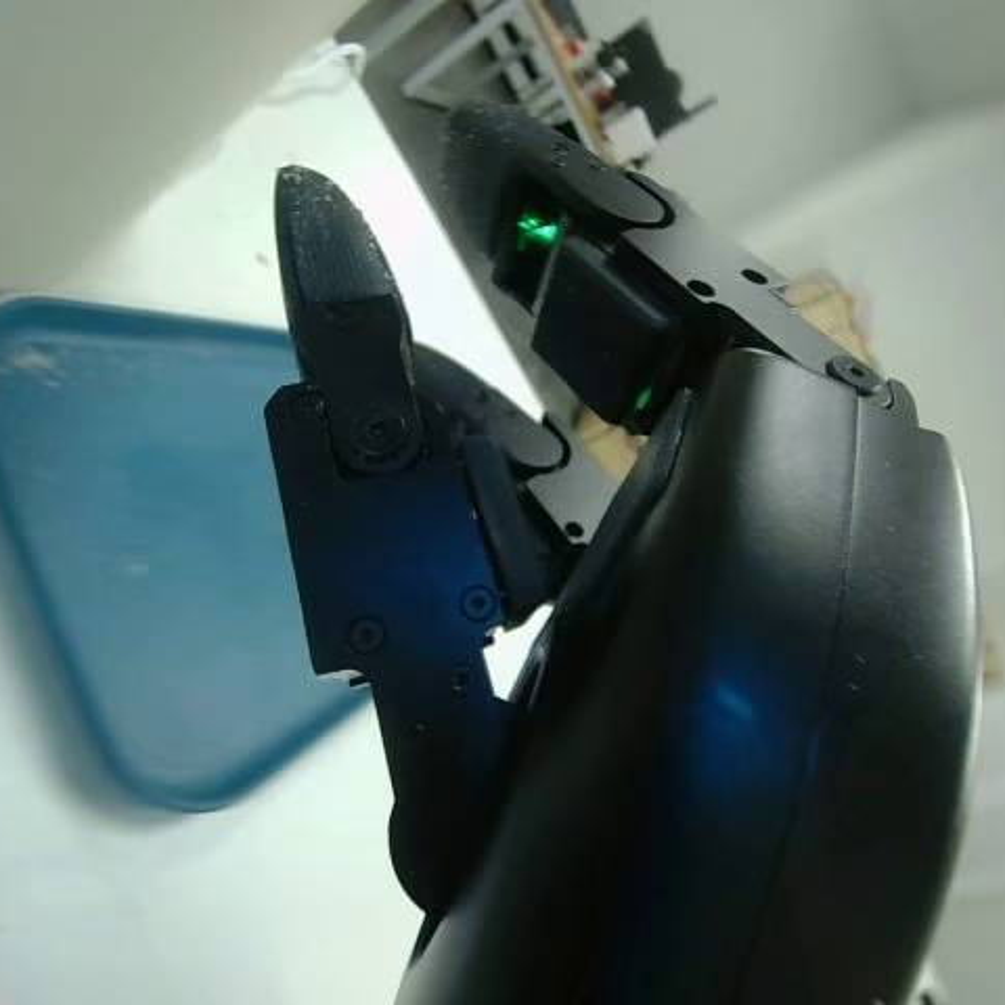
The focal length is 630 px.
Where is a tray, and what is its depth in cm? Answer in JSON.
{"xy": [112, 545], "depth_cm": 19.7}
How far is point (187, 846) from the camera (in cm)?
18.9
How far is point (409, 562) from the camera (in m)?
0.077
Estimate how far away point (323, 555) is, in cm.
7.6
